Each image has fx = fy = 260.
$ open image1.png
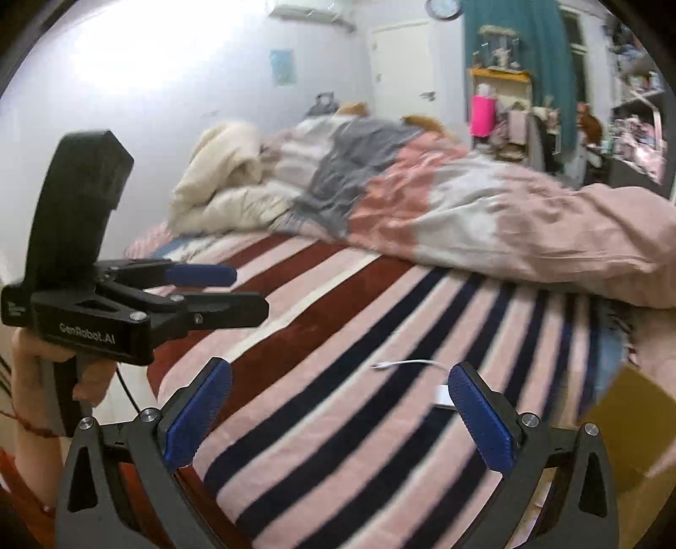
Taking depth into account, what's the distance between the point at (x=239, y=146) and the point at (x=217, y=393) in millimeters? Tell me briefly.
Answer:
Best guess: 713 millimeters.
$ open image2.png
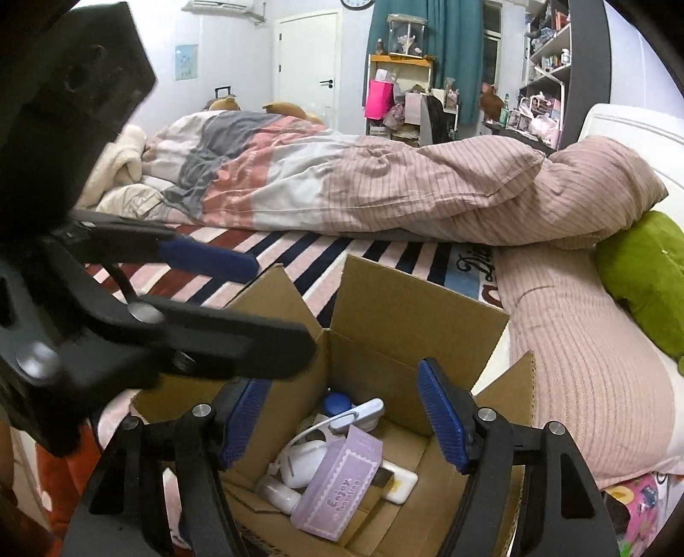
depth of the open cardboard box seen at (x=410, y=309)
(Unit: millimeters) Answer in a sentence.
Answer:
I'd say 183 millimeters.
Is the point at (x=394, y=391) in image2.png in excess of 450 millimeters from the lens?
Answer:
no
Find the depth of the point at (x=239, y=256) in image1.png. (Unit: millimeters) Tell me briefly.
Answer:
Around 569 millimeters.
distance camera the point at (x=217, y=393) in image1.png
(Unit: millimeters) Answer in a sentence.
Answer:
I'd estimate 91 millimeters.
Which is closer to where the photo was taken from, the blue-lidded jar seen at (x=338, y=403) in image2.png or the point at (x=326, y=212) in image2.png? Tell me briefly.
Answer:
Should be the blue-lidded jar seen at (x=338, y=403) in image2.png.
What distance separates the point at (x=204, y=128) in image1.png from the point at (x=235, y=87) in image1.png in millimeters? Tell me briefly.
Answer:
Close to 483 millimeters.
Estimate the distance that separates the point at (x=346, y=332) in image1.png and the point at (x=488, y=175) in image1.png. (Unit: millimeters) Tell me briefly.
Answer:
approx 439 millimeters
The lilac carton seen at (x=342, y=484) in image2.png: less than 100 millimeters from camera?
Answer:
no
